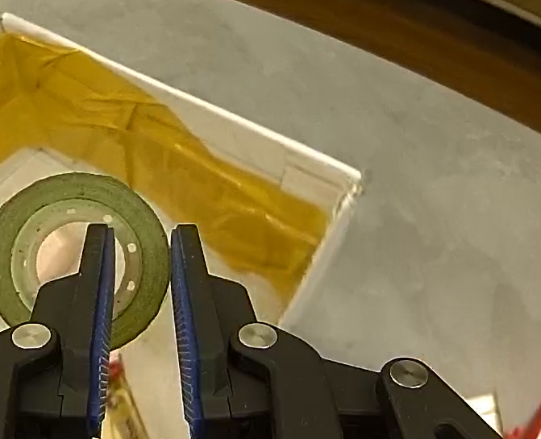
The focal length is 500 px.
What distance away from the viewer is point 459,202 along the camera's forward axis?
36.9 centimetres

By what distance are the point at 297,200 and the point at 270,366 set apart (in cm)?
15.4

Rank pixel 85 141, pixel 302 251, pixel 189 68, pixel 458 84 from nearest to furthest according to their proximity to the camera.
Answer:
pixel 302 251
pixel 85 141
pixel 189 68
pixel 458 84

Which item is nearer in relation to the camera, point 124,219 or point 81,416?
point 81,416

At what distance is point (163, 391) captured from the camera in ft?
0.85

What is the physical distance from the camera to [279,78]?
42.1 centimetres

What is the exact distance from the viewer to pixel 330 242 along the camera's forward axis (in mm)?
193

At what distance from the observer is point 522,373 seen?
0.964 feet

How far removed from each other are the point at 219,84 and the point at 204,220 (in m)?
0.17

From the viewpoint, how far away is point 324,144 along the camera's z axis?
0.38 metres

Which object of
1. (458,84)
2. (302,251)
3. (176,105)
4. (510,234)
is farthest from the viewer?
(458,84)

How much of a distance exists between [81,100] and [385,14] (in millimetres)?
1288

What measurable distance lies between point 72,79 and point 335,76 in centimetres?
25.6

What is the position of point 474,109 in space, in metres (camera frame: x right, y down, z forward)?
(0.196, -0.090, 0.434)

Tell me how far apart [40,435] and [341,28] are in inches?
52.85

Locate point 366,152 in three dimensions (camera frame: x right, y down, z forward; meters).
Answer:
(0.076, -0.049, 0.384)

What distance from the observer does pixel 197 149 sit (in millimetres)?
242

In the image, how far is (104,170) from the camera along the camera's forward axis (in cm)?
30.1

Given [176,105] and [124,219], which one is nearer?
[124,219]

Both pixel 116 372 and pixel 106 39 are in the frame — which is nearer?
pixel 116 372

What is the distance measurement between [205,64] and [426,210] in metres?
0.23

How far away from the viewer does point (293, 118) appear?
395mm

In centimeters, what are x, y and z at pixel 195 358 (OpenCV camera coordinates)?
(-1.2, 2.4, 8.2)
